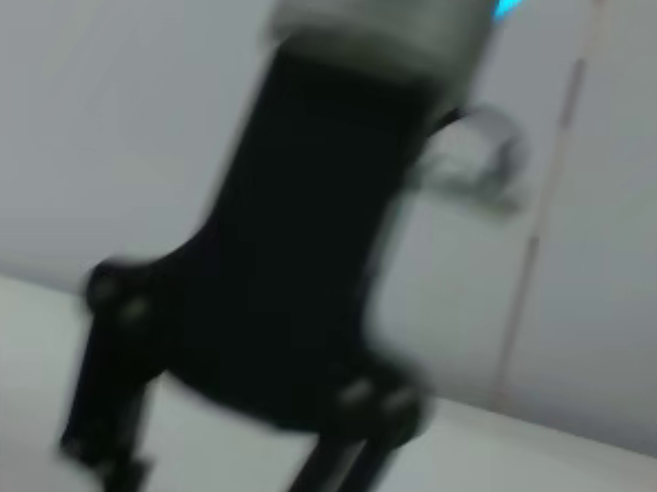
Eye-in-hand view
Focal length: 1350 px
[request] Estimate how far pixel (602, 269) lies from pixel (198, 120) in the physical scene.
1. 10.2 in
2. 16.3 in
[reply] 1.
[request] Estimate how far pixel (651, 87) lies from pixel (263, 377) in the physical scene.
1. 32.4 in
2. 20.8 in
[reply] 2.
[request] Estimate how far pixel (609, 87) lies from pixel (218, 52) in the physical scene.
1. 9.1 in
2. 15.9 in
[reply] 1.
[request] How far does the camera sit from pixel (263, 377)?
1. 13.4 in
2. 20.6 in
[reply] 1.
[request] How far from the camera would you say pixel (651, 87) is?
1. 11.9 in
2. 52.4 in
3. 31.9 in
4. 19.5 in
[reply] 3.
